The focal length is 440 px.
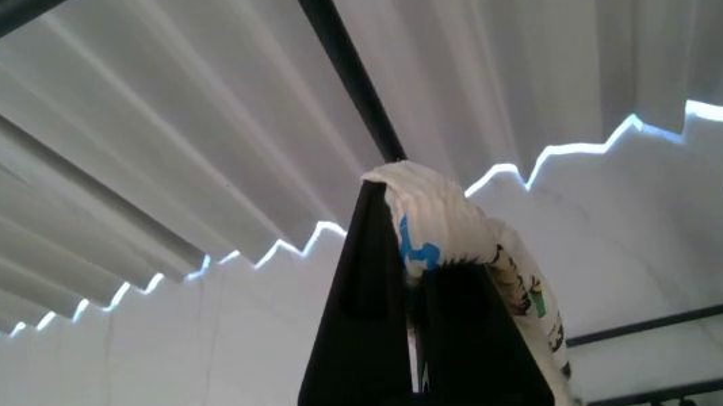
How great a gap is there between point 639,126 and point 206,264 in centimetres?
144.6

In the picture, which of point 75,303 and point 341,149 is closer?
point 341,149

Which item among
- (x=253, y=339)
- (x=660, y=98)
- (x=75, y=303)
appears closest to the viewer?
(x=660, y=98)

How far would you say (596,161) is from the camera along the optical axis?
1.229 metres

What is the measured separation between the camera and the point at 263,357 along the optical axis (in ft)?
4.314

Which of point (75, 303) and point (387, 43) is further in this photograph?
point (75, 303)

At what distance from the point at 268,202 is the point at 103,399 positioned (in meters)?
0.868

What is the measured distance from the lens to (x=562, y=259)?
113.8 cm

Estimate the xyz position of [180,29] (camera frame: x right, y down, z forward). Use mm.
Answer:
(-373, -359, 895)

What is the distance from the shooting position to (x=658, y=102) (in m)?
1.150

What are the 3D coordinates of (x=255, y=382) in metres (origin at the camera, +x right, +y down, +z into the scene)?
(-0.309, 0.522, 1.282)

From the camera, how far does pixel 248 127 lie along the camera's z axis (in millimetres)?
1138

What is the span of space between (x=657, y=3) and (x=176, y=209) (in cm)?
136.0

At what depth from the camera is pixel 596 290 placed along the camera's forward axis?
1.068 meters

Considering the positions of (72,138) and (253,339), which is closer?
(72,138)

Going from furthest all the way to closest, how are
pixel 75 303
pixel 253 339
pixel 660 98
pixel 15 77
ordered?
pixel 75 303 > pixel 253 339 > pixel 660 98 > pixel 15 77

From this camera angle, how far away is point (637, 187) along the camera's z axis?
1150mm

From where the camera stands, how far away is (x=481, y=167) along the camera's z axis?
1.332 metres

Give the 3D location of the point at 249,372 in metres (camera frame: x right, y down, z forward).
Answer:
(-0.330, 0.503, 1.304)

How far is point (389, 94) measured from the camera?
3.612 feet

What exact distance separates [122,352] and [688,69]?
1911mm

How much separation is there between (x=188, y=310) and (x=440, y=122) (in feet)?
3.438

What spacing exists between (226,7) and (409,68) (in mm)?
432
